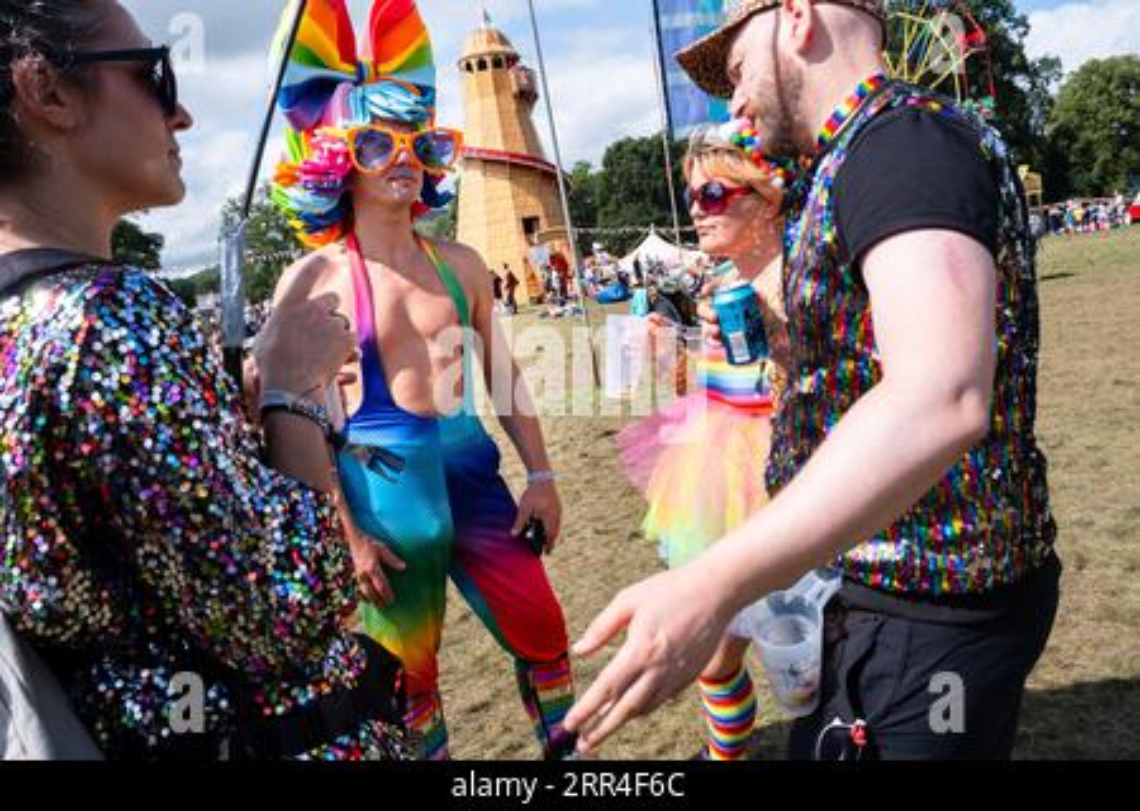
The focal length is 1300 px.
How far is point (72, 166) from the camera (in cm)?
114.7
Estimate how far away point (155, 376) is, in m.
1.061
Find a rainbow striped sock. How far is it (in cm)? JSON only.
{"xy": [548, 703], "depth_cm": 206.5}
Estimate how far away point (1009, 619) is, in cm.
133.3
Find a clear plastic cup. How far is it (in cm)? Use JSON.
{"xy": [794, 639], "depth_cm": 154.4}
